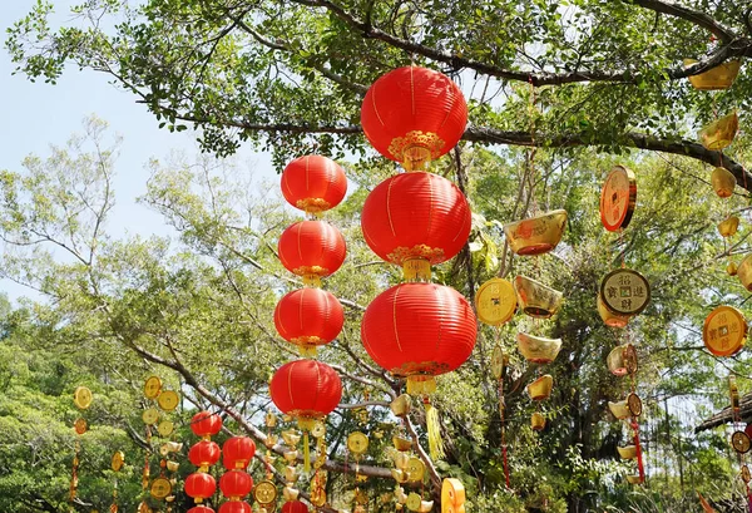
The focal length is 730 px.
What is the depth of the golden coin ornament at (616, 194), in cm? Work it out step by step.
Endpoints: (621, 165), (613, 232)
True size ≈ 38.9 cm
Size in pixels = sqrt((621 - 613)^2 + (232 - 165)^2) = 67 px
Distance from the camera = focal length * true size / size in pixels = 730 * 38.9 / 67 = 423.8 cm
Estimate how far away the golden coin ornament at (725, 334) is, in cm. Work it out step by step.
Endpoints: (725, 305), (725, 357)
True size ≈ 32.8 cm
Size in pixels = 357 - 305 = 52 px
Distance from the camera = focal length * true size / size in pixels = 730 * 32.8 / 52 = 460.5 cm
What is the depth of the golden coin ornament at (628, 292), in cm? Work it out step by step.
Endpoints: (599, 291), (650, 291)
True size ≈ 29.4 cm
Size in pixels = 650 - 599 = 51 px
Distance from the camera = focal length * true size / size in pixels = 730 * 29.4 / 51 = 420.8 cm
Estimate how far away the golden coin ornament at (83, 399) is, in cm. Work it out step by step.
Endpoints: (83, 386), (83, 410)
True size ≈ 33.0 cm
Size in pixels = 410 - 386 = 24 px
Distance from the camera = focal length * true size / size in pixels = 730 * 33.0 / 24 = 1003.8 cm
